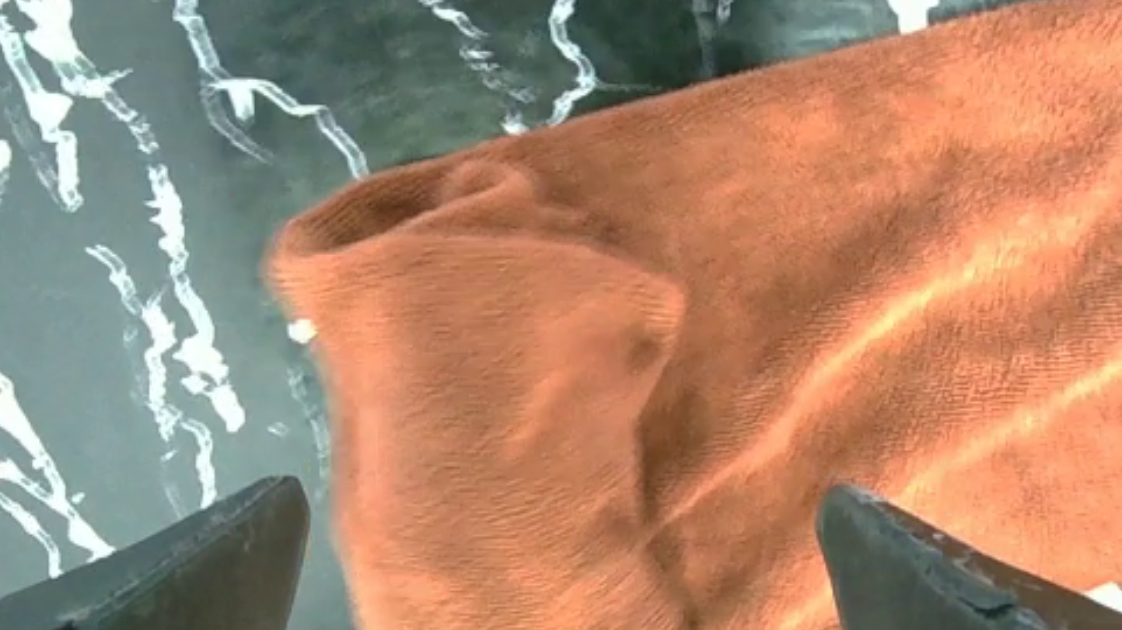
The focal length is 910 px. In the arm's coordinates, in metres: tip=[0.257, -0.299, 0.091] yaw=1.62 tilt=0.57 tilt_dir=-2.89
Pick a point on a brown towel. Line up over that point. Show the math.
Brown towel: pixel (978, 269)
Going straight down, the gripper lands at: (572, 483)
Offset right in the picture ~ 0.079 m
Offset up in the picture ~ 0.032 m
Picture right, in the arm's axes = (cos(yaw), sin(yaw)) = (cos(1.62), sin(1.62)) = (-0.049, 0.999)
Picture up, in the arm's axes = (-sin(yaw), cos(yaw)) = (-0.999, -0.049)
Move = offset right * picture right + offset up * picture up = 0.079 * (-0.049, 0.999) + 0.032 * (-0.999, -0.049) = (-0.036, 0.077) m
Goal = tip + move = (0.257, -0.299) + (-0.036, 0.077) = (0.221, -0.222) m
Distance to move = sqrt((-0.036)**2 + 0.077**2) = 0.085 m
Lined up before moving (within 0.02 m)? 0.085 >= 0.02, so no
